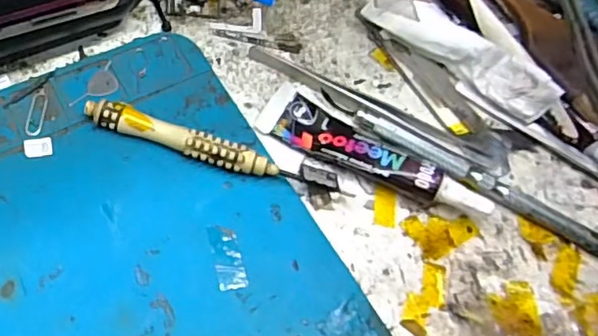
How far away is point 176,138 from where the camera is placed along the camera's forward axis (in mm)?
264

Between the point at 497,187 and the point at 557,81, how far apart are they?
7.1 centimetres

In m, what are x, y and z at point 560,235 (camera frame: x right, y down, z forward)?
(0.116, 0.028, 0.308)

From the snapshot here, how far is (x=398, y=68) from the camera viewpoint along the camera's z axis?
33.2 centimetres

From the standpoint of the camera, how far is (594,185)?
33.0cm

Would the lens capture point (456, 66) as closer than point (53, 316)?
No

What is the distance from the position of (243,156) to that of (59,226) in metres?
0.088

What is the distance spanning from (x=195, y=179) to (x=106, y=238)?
1.92 inches

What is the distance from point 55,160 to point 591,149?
0.862ft

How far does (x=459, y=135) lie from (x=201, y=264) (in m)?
0.151

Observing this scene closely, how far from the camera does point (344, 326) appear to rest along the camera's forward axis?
10.22 inches

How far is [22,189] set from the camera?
245 mm

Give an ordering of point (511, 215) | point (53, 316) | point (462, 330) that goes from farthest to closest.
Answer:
point (511, 215)
point (462, 330)
point (53, 316)

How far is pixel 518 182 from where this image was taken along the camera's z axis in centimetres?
32.0

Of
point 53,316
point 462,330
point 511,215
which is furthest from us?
point 511,215

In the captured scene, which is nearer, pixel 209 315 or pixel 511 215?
pixel 209 315

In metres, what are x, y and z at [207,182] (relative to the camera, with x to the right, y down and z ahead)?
(-0.043, 0.007, 0.271)

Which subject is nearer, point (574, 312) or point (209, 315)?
point (209, 315)

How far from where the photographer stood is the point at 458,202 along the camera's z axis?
28.9cm

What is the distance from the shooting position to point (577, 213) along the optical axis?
12.60 inches

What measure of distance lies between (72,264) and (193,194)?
0.061 meters

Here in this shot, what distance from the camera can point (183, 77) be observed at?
29.2 cm

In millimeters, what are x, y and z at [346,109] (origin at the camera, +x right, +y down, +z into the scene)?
(22, -31, 308)
